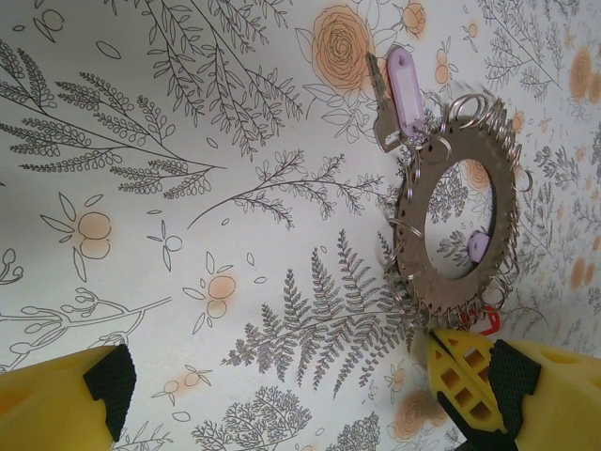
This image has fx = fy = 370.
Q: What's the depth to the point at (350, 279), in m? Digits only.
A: 0.210
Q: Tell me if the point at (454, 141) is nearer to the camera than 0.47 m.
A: Yep
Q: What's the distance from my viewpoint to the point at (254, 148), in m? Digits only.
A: 0.162
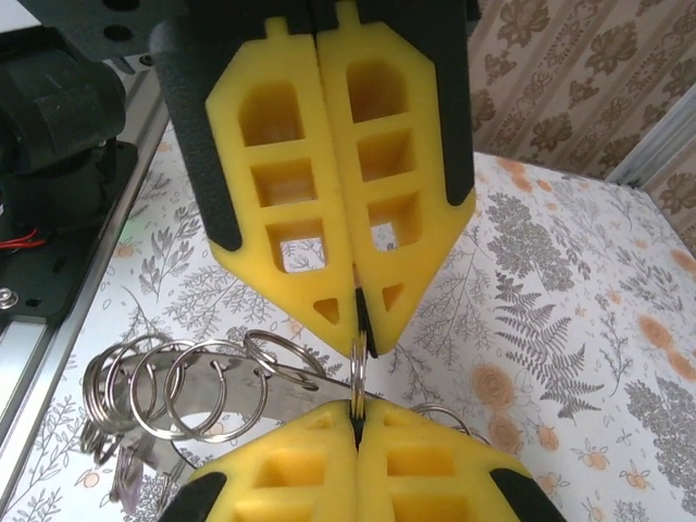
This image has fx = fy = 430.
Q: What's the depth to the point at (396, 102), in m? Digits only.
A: 0.082
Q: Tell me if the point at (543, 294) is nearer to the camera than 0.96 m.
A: Yep
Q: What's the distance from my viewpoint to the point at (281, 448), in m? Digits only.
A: 0.070
